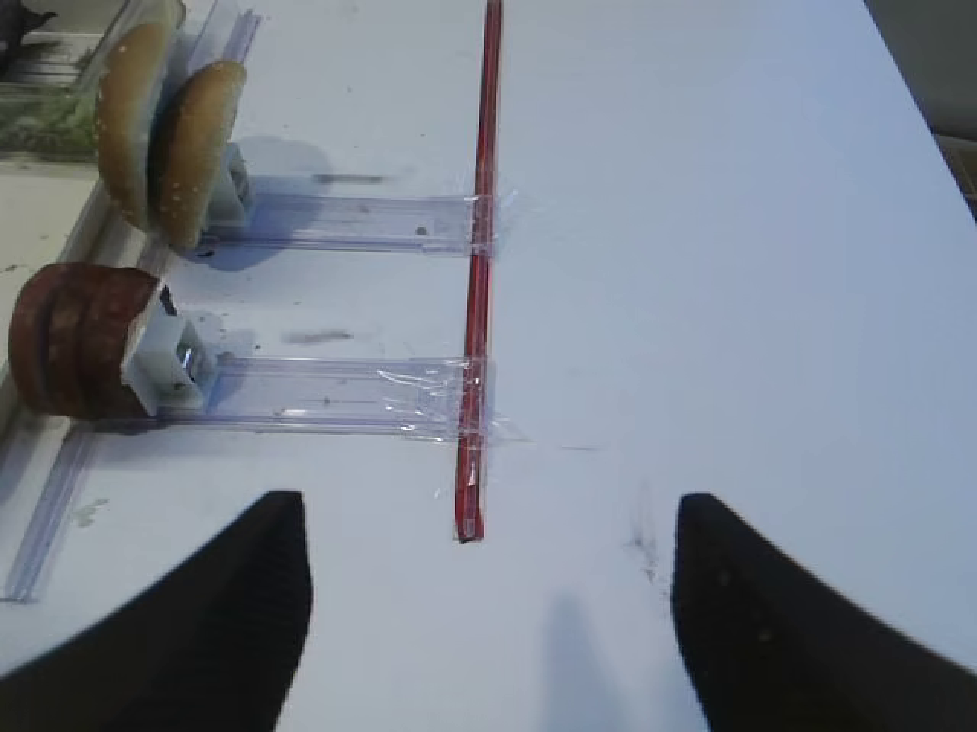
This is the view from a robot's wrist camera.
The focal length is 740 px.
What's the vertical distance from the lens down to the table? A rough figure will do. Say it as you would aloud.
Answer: Twenty-nine centimetres.
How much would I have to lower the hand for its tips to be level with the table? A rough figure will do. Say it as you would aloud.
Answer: Seventeen centimetres.
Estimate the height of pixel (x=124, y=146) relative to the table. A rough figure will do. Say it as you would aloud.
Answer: Eight centimetres.
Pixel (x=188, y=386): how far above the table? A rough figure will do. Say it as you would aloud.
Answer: Two centimetres.
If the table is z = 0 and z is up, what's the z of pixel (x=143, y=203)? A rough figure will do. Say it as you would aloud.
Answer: Five centimetres.
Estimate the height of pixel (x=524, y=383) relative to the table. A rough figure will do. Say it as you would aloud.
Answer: Zero centimetres.
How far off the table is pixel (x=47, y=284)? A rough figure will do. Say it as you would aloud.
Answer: Six centimetres.
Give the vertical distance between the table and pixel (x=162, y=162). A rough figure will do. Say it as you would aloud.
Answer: Seven centimetres.
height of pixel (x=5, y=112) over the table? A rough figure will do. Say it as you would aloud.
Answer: Two centimetres.
